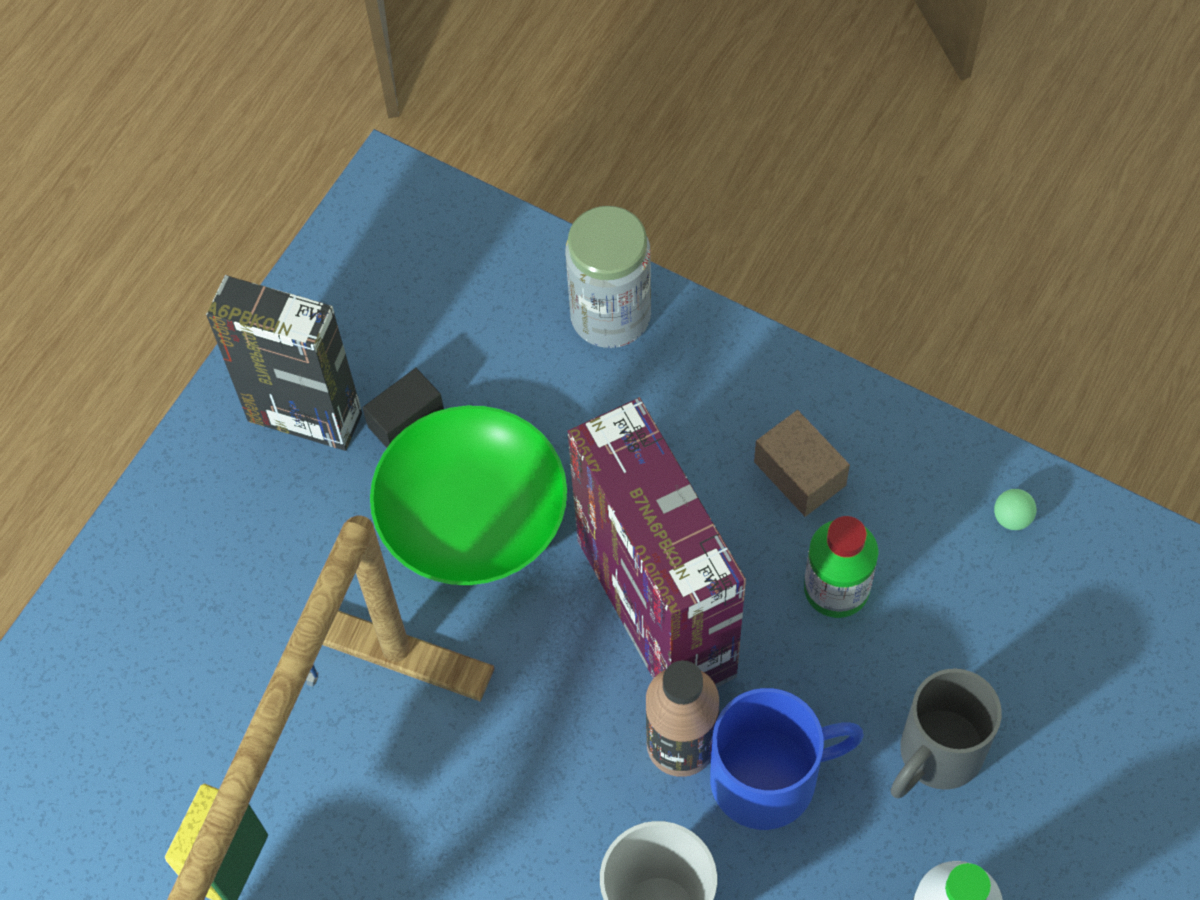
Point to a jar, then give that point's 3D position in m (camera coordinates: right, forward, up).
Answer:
(609, 276), at (0.008, 1.783, 0.143)

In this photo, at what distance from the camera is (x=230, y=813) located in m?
1.449

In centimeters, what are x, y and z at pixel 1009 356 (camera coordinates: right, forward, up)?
(48.4, 255.8, 11.1)

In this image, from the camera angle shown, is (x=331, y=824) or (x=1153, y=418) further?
(x=1153, y=418)

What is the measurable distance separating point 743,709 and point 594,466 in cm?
23.2

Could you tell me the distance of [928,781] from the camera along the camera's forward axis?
5.600 ft

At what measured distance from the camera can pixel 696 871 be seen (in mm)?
1632

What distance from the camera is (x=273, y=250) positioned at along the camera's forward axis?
2.649 meters

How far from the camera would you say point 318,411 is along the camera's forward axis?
180.0 centimetres

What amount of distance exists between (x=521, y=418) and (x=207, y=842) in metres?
0.524

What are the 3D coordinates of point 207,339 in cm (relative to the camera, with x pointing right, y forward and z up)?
(-47.1, 259.7, 13.3)

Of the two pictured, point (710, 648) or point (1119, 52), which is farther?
point (1119, 52)

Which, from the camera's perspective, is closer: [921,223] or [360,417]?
[360,417]

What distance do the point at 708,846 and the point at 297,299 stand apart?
1.767ft

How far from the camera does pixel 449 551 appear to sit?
1811 millimetres

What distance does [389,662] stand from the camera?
5.779 feet

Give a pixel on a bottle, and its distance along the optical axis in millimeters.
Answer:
(681, 719), 1620 millimeters

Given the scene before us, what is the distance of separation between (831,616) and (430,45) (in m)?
1.261

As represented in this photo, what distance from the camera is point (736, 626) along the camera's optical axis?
1.650 metres
